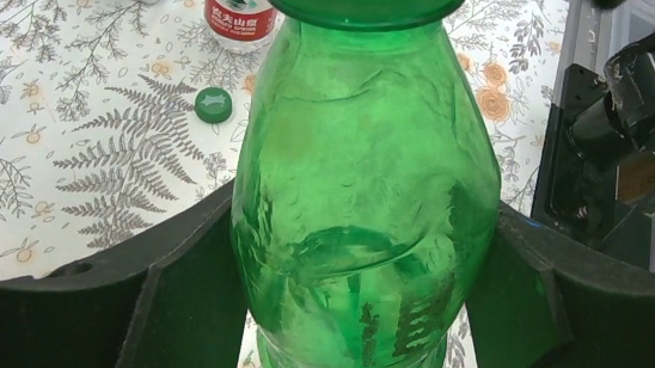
**Question:** Determine the physical width of the green cap at [212, 99]. (in centimeters) Answer in a sentence.
**Answer:** The green cap at [212, 99] measures 3.0 cm across.

**Question:** what is distance between the green bottle at [368, 182] and the green cap at [212, 99]
(in centimeters) Answer in a sentence.
**Answer:** The actual distance between the green bottle at [368, 182] and the green cap at [212, 99] is close to 33.7 cm.

